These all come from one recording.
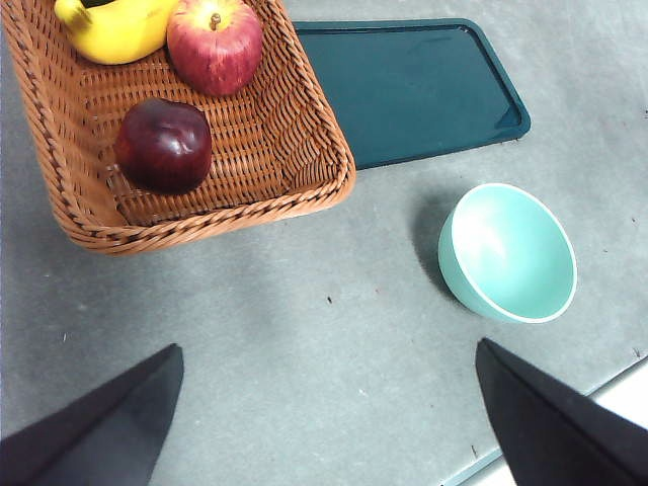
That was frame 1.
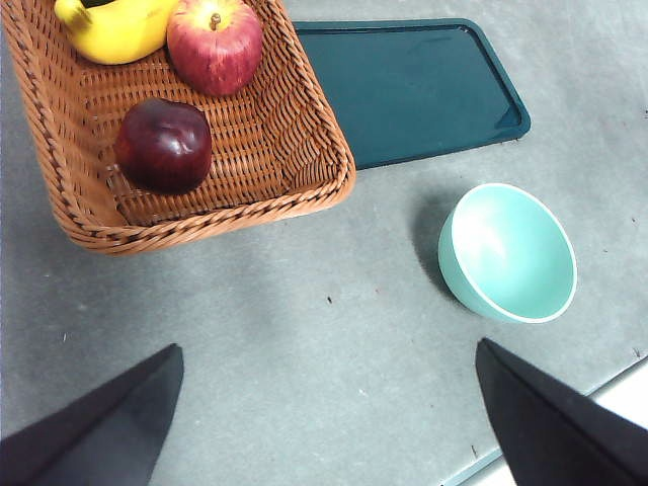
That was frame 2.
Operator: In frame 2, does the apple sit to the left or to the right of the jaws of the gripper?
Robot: Left.
